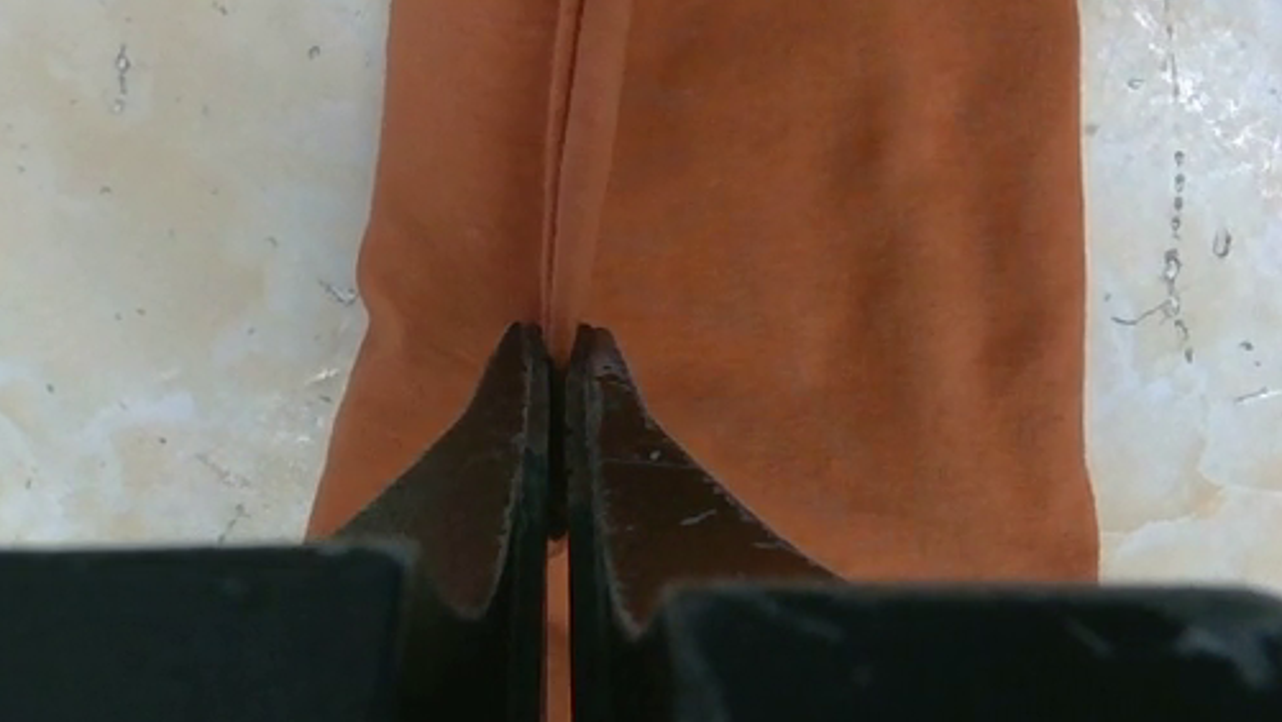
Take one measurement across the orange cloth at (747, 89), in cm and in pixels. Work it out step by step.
Physical size ≈ 10.6 cm
Opposite edges: (387, 89), (1076, 89)
Apparent size = 1076 − 387 = 689 px
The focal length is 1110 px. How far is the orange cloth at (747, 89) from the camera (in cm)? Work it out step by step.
Depth = focal length × physical size ÷ apparent size = 1110 × 10.6 ÷ 689 = 17.1 cm
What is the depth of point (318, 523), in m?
0.19
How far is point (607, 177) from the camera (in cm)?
17.6
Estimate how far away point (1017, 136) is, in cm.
16.8
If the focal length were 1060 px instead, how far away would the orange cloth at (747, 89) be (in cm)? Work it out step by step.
Depth = focal length × physical size ÷ apparent size = 1060 × 10.6 ÷ 689 = 16.3 cm
